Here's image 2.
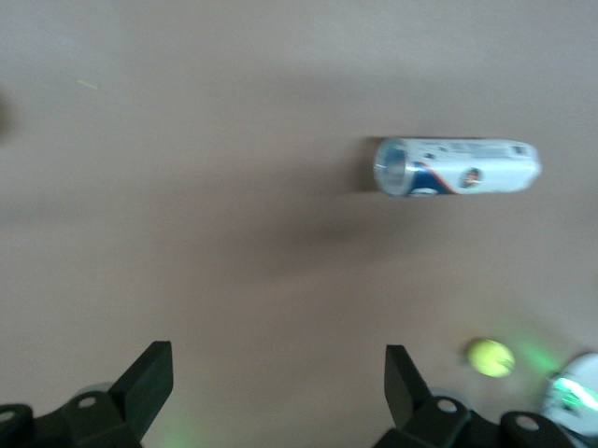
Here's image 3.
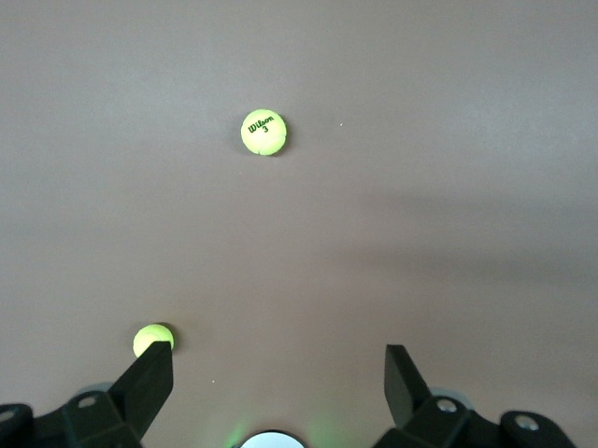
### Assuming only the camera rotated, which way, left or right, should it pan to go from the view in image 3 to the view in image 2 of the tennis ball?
left

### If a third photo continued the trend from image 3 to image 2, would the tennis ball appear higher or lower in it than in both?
lower

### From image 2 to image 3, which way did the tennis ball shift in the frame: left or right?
left

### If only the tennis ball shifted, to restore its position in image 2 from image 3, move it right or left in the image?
right

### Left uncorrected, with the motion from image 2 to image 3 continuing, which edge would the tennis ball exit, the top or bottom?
top

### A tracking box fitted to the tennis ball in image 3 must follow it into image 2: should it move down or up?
down

